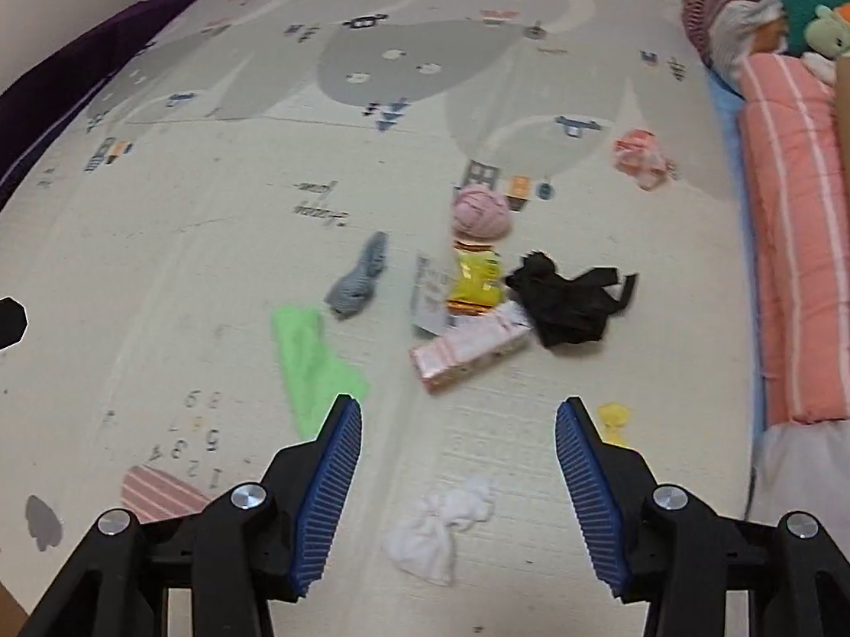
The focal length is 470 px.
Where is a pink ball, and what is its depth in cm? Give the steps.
Location: (479, 213)
Endpoints: (451, 215), (513, 215)
Size in the image = 513 − 451 = 62 px
Actual size ≈ 7.6 cm
Distance = focal length × actual size / size in the image = 470 × 7.6 / 62 = 57.6 cm
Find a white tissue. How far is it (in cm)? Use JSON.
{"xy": [440, 526], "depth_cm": 42.4}
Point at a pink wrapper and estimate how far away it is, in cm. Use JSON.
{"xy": [642, 159], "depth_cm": 59.4}
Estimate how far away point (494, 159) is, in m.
0.660
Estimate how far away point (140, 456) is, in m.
0.460
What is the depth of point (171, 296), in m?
0.575
